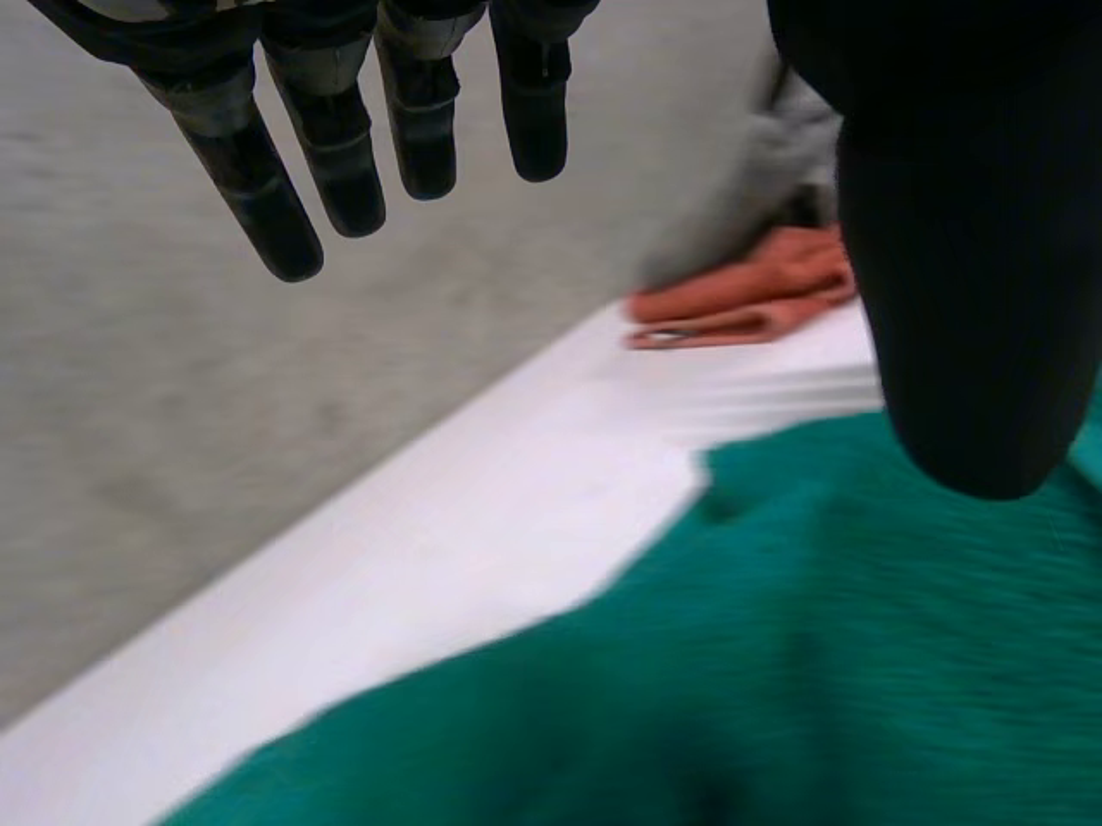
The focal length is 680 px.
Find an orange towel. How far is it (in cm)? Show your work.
Location: (755, 300)
Edge pixels: (724, 267), (759, 341)
Apparent span = √((759 − 724)² + (341 − 267)²) = 82 px
Actual span ≈ 6.6 cm
Depth = focal length × actual span / apparent span = 680 × 6.6 / 82 = 54.7 cm
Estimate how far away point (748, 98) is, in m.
1.164
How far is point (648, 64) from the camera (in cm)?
100.1
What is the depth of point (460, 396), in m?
0.768
